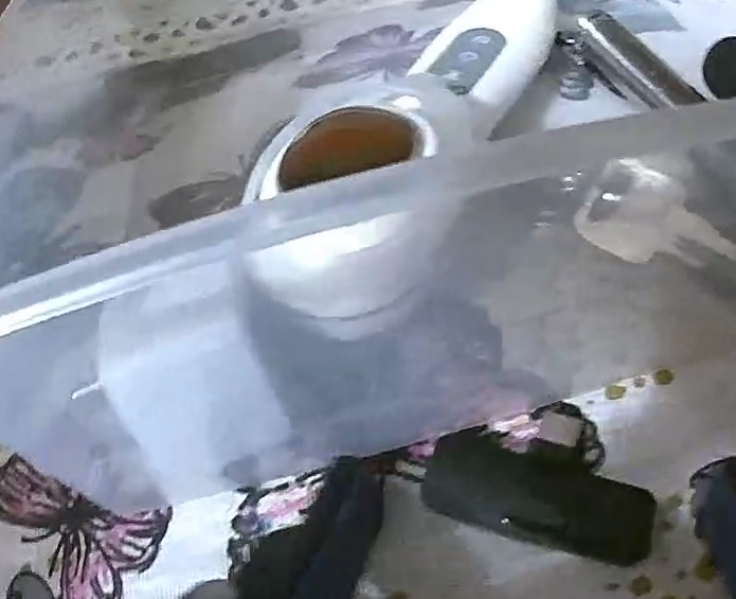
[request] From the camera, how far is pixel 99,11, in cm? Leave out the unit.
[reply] 19.3
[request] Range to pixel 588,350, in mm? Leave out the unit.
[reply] 112
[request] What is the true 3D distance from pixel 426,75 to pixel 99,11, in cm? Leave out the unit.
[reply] 12.6
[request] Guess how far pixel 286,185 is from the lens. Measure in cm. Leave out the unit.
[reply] 12.3
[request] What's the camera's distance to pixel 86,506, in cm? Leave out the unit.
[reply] 13.4
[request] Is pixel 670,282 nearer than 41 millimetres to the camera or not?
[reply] No.
